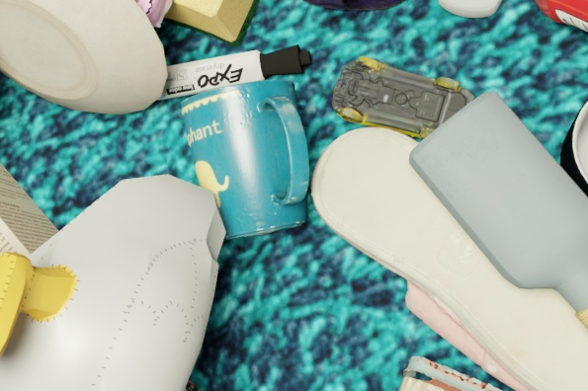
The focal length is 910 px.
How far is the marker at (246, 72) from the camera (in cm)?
70.0
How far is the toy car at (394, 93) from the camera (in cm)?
66.4
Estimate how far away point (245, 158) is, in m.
0.60
